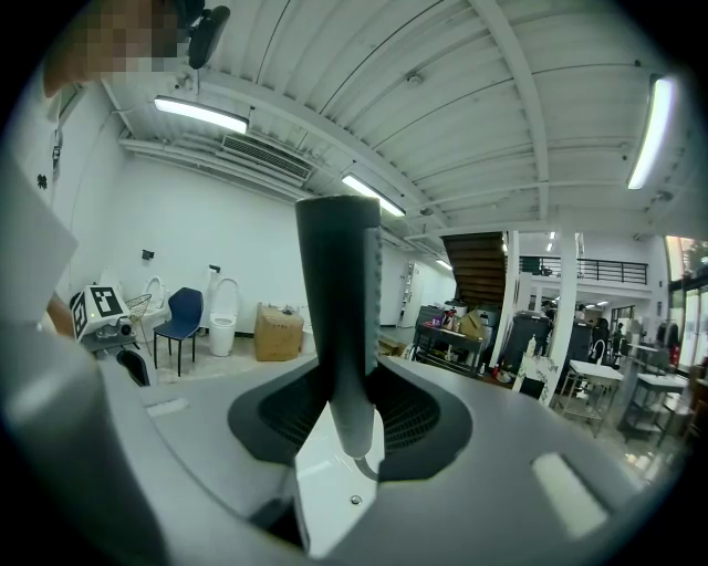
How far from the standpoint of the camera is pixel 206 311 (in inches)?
87.22

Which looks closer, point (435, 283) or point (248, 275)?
point (248, 275)

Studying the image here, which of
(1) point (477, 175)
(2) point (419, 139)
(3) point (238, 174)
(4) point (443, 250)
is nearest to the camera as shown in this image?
(2) point (419, 139)

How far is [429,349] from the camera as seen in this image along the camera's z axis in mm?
2788

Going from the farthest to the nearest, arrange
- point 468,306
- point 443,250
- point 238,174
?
1. point 443,250
2. point 468,306
3. point 238,174

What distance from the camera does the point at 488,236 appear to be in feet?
9.338

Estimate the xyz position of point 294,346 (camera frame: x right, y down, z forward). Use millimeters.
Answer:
(-843, 1001, 2274)

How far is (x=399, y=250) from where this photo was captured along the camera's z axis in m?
4.761

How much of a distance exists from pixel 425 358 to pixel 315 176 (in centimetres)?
361.0

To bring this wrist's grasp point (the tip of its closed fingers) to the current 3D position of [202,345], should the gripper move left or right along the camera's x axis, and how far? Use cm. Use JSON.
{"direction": "left", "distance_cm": 216.8}

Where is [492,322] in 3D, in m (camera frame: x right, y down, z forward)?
(2.855, 0.900, 2.771)

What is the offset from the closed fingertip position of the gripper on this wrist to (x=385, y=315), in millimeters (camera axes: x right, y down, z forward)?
(932, 1002, 4486)

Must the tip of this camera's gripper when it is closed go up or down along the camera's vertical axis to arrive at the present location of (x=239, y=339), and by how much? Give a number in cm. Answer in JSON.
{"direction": "down", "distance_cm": 100.0}

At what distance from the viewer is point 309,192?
8.704ft

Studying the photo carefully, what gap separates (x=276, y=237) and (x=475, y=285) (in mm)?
4785

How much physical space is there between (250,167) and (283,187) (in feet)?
1.968

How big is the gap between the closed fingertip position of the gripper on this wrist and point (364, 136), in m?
2.220

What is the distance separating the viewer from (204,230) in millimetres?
2115

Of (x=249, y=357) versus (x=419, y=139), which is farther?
(x=249, y=357)

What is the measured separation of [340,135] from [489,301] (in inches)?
192.06

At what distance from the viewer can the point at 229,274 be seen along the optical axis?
2.416m

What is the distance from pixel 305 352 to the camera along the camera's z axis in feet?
8.693

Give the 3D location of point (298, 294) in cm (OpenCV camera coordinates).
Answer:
(-105.0, 31.8, 313.3)

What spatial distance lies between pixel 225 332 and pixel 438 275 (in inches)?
259.96

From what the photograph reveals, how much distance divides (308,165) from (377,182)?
110.6 cm

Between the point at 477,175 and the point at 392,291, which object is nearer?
the point at 477,175

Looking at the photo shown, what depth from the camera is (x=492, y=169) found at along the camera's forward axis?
4.766ft
